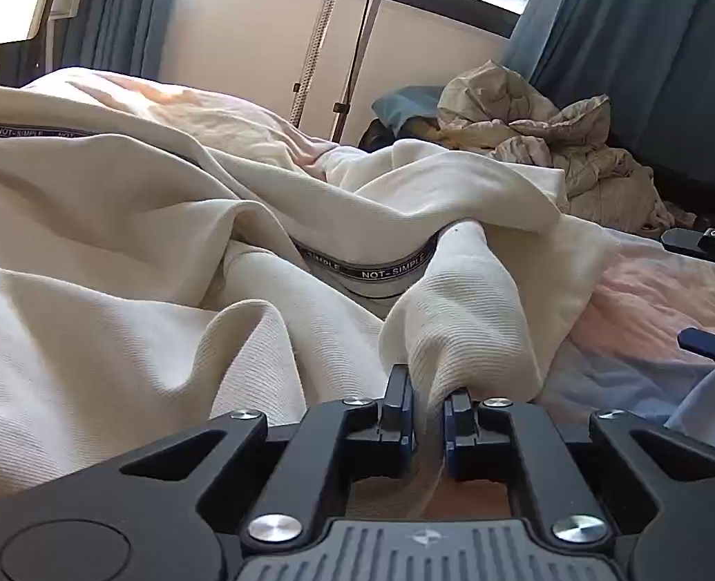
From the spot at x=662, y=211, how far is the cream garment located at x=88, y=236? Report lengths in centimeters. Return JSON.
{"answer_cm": 162}

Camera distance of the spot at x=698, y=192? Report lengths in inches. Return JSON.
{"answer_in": 67}

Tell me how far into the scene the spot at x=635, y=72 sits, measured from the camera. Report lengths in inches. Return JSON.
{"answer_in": 59}

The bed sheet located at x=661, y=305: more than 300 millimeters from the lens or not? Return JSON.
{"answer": true}

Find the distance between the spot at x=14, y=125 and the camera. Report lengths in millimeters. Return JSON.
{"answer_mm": 297}

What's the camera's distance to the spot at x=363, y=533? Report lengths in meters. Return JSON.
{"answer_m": 0.06}

